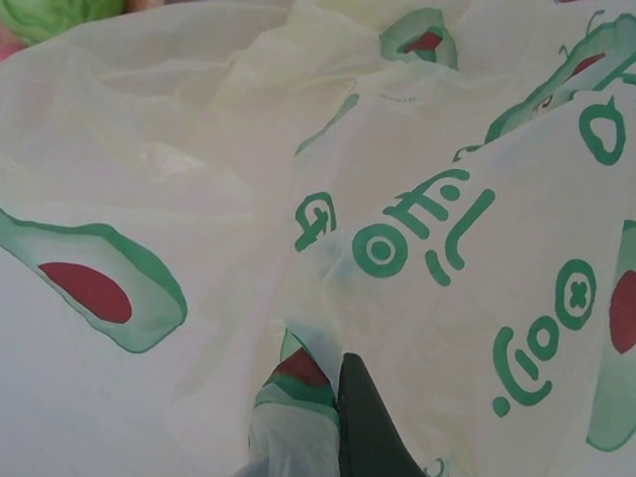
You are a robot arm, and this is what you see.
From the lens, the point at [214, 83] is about 28 centimetres away.
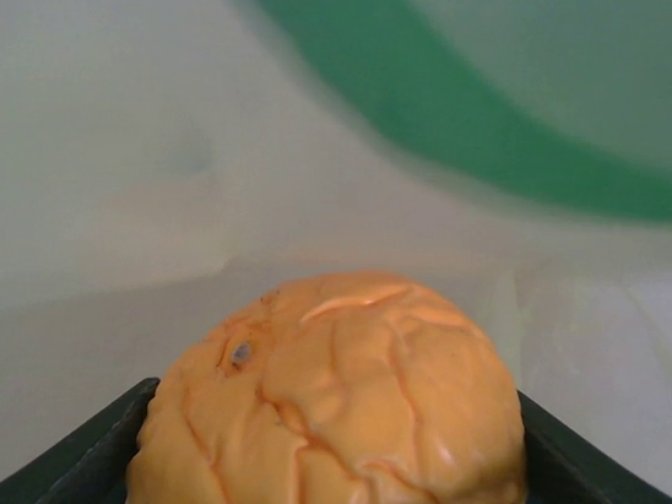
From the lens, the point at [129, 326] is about 17 centimetres away.
